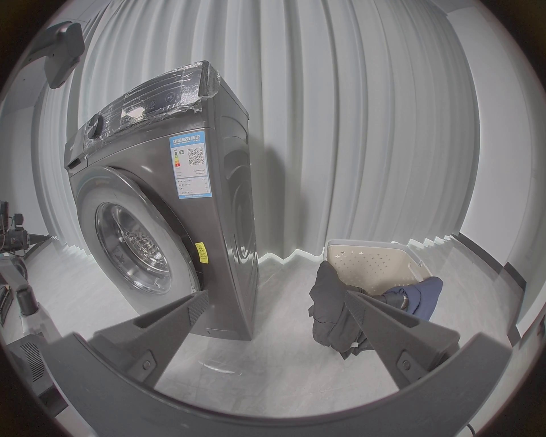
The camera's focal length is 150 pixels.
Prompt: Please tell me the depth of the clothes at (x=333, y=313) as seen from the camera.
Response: Its depth is about 0.335 meters.

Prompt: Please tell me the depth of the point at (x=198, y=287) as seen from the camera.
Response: Its depth is about 0.281 meters.

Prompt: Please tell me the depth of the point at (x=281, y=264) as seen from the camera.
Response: Its depth is about 0.940 meters.

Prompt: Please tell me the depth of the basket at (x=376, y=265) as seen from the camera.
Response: Its depth is about 0.551 meters.

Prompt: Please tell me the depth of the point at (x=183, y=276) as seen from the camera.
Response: Its depth is about 0.272 meters.

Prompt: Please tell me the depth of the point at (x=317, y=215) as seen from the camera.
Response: Its depth is about 0.871 meters.

